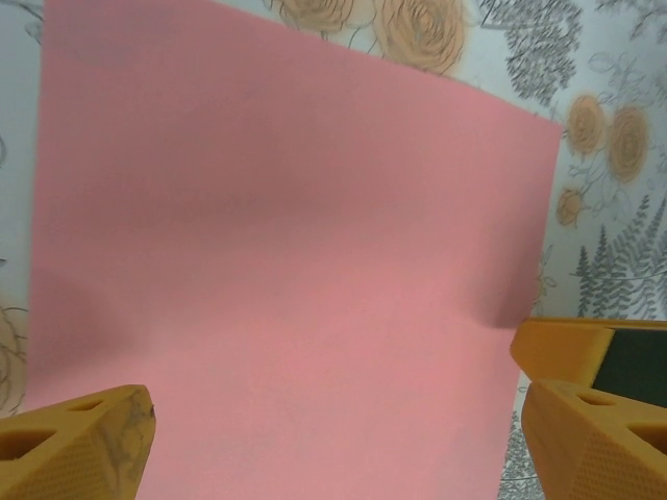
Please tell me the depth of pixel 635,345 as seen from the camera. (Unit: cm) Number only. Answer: 13.1
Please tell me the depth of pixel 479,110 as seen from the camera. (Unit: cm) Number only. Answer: 16.1
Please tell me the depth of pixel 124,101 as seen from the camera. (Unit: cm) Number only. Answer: 10.2
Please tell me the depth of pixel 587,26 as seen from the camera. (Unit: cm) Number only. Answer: 18.5
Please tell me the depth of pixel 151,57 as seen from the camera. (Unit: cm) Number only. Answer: 10.4
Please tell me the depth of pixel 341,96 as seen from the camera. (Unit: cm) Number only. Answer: 13.1
